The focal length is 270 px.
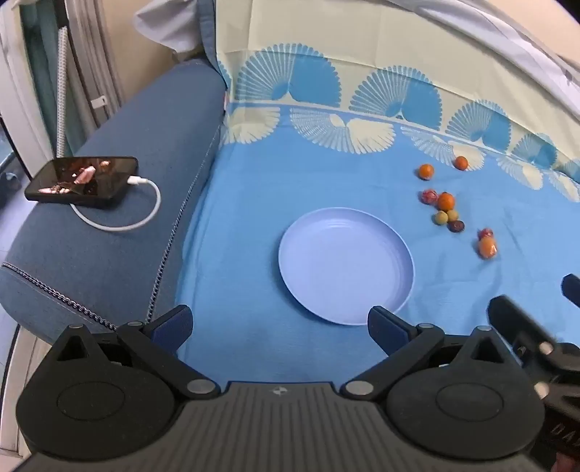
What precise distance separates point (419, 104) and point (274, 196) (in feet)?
1.619

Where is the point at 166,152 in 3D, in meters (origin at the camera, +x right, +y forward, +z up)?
(-0.168, 0.350, 0.130)

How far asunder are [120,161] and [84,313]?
17.9cm

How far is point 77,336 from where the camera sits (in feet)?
0.238

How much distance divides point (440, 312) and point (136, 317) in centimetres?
39.6

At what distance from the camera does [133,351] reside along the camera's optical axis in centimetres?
7.1

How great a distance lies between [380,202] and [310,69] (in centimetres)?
37.2

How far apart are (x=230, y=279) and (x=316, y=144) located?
0.377 m

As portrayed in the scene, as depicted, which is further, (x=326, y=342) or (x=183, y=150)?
(x=183, y=150)

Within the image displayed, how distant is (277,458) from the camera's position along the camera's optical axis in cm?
3.8

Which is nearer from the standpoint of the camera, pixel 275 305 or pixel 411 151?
pixel 275 305

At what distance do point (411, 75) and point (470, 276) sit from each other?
517mm

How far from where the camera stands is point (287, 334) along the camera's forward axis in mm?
322

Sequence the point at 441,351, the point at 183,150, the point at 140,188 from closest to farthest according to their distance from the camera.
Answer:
the point at 441,351 → the point at 140,188 → the point at 183,150

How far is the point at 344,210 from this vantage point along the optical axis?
0.425 meters

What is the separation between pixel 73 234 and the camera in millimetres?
216

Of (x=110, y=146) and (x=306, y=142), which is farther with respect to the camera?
(x=306, y=142)

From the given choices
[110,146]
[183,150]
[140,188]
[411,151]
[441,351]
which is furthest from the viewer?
[411,151]

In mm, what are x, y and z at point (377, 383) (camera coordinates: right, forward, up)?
(25, 61, -37)

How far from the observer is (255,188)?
0.486 m

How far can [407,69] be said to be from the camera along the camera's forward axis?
0.531 meters

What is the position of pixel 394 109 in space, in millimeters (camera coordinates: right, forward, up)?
(298, 609, 354)

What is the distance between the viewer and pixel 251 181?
0.497 metres
